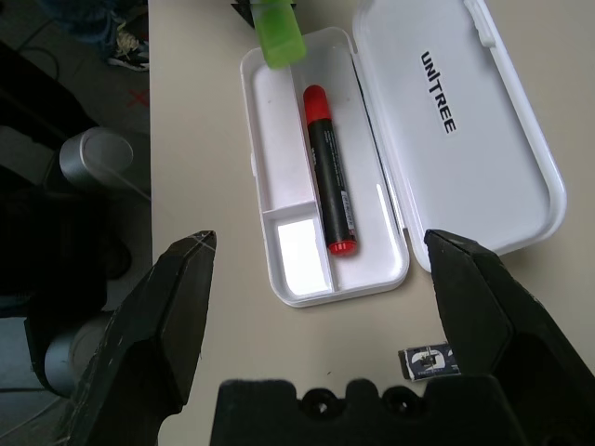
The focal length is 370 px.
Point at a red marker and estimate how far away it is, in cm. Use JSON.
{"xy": [336, 206], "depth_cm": 23.1}
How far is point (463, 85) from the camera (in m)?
0.18
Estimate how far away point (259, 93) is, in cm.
28.2
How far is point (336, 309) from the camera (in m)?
0.23
